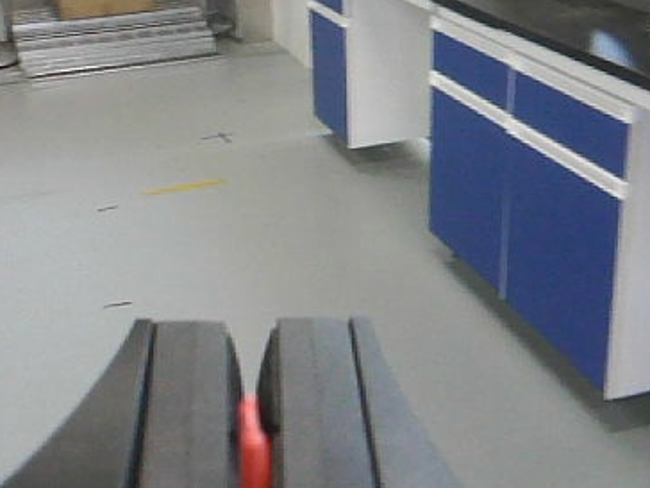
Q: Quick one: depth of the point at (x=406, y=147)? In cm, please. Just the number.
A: 311
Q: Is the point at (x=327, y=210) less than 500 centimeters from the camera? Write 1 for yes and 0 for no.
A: 1
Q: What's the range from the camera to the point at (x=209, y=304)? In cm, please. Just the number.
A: 220
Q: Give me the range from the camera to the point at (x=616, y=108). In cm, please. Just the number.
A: 151
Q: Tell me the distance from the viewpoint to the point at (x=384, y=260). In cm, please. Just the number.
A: 239
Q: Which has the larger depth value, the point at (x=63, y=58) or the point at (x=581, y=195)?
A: point at (x=63, y=58)
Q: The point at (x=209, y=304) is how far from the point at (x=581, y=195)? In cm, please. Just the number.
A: 96
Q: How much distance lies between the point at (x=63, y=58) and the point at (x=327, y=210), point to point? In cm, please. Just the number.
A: 198
